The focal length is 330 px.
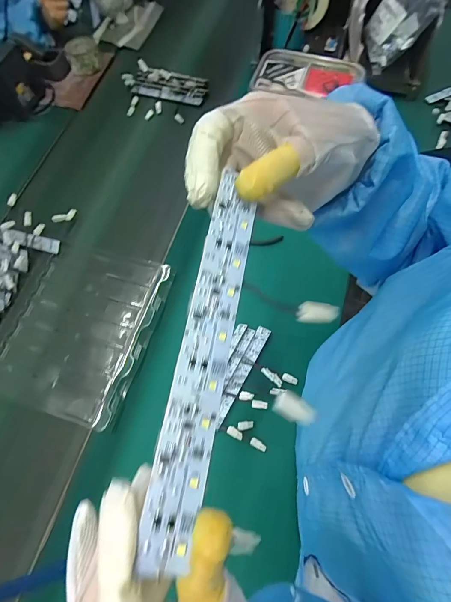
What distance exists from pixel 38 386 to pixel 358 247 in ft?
1.83

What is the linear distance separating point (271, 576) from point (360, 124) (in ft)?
1.73

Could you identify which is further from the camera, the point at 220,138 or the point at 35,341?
the point at 35,341

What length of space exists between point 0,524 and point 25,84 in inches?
41.17

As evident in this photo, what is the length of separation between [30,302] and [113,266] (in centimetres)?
17.2

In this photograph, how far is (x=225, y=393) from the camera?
0.55 m

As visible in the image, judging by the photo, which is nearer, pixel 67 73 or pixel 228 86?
pixel 67 73

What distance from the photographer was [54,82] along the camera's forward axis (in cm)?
88.1

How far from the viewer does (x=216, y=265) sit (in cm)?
17.0

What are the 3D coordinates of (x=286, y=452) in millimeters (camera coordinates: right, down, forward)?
(99, 244, 525)

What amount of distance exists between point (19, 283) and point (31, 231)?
111 mm

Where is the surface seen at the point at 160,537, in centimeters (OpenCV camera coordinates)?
(-2.5, 9.3, 12.8)

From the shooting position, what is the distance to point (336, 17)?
0.93 m

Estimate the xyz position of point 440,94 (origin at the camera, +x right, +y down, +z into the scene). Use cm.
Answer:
(52.4, -50.1, 79.4)

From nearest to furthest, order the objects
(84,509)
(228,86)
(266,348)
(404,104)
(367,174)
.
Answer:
(84,509), (367,174), (266,348), (404,104), (228,86)

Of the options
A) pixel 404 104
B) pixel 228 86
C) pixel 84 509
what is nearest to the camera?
pixel 84 509

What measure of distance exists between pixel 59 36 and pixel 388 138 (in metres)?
1.19

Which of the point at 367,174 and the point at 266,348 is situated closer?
the point at 367,174

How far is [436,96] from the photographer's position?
31.37 inches

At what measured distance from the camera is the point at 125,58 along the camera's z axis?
34.61 inches

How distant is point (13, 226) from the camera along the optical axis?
677 millimetres

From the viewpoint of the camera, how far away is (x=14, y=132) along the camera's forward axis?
0.84 metres

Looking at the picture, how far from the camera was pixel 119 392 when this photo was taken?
21.67 inches
